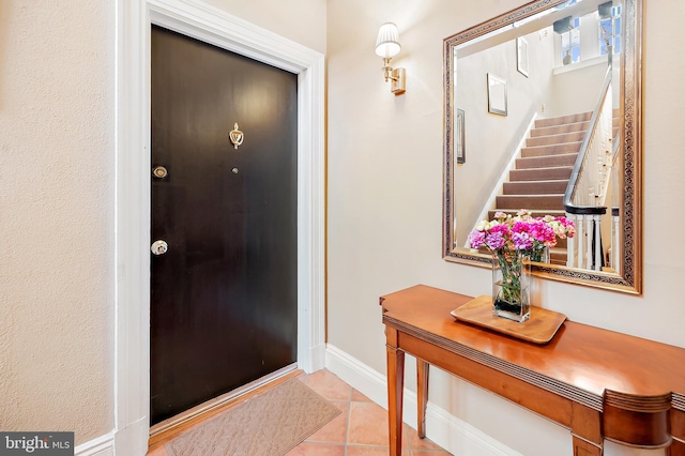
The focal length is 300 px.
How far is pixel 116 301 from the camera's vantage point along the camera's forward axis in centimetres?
136

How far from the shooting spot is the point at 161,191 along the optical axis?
5.07 ft

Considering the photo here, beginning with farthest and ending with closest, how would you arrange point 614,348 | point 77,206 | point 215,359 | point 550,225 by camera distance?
point 215,359 > point 77,206 > point 550,225 > point 614,348

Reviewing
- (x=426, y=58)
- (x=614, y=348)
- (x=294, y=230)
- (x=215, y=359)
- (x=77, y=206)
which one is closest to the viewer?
(x=614, y=348)

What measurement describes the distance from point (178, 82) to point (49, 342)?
4.30 ft

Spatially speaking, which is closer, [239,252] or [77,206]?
[77,206]

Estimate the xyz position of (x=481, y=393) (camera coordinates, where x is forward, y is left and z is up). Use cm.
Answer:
(132, -60, -72)

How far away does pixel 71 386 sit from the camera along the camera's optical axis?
1.27 meters

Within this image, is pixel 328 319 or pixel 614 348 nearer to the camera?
pixel 614 348

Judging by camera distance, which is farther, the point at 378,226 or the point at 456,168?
the point at 378,226

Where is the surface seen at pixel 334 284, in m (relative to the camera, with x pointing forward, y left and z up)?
(2.08, 0.05, -0.38)

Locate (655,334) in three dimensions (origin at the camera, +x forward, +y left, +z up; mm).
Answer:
(928, -956, -325)

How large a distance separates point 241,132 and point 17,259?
1140mm

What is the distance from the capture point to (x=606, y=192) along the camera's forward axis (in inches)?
39.4

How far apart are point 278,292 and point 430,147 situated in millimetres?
1312

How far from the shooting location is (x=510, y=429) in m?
1.24

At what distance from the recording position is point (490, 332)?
3.27ft

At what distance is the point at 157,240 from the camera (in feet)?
5.07

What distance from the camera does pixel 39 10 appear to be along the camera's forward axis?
1.19 metres

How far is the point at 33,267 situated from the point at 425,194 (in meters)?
1.69

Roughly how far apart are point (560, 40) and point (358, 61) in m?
1.08

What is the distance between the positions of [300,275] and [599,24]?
74.2 inches

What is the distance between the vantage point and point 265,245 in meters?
1.96
